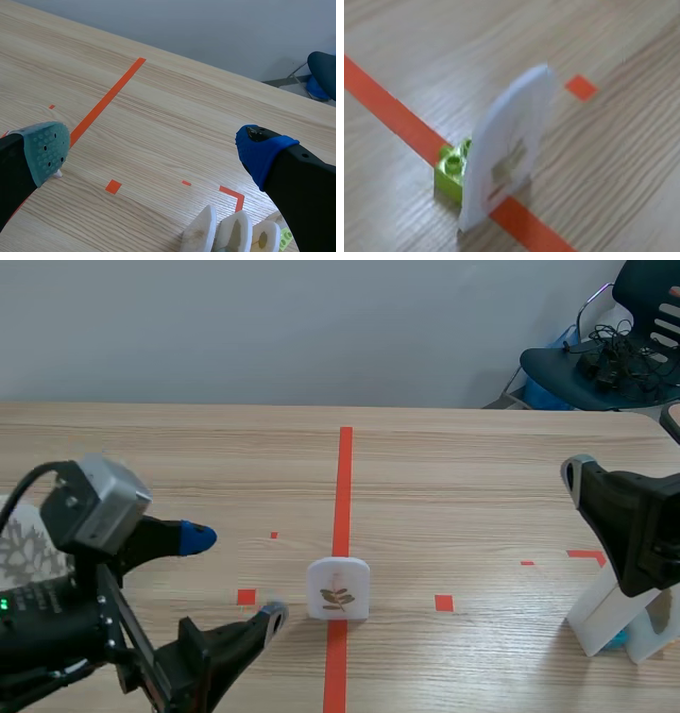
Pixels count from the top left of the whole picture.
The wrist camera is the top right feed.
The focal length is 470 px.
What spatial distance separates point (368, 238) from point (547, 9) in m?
0.240

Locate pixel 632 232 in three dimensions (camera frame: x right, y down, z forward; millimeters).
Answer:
(70, 63, 275)

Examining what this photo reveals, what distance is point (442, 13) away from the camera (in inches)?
14.57

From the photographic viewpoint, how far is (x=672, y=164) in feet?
1.025

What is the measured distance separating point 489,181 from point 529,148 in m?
0.033

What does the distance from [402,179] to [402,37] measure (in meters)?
0.123

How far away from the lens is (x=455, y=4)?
0.380 m

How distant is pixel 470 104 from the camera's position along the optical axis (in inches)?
12.48

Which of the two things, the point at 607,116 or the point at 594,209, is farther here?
the point at 607,116

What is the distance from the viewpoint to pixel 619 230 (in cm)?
27.5

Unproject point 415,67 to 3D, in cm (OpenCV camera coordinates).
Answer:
(-6.9, -4.1, 33.1)

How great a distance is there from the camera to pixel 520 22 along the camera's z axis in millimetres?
377

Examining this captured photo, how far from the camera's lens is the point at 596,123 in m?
0.324

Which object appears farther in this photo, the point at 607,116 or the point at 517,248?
the point at 607,116

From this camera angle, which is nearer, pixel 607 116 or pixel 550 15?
pixel 607 116

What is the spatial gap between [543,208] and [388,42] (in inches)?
6.67

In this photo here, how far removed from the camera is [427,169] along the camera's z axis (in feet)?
0.918
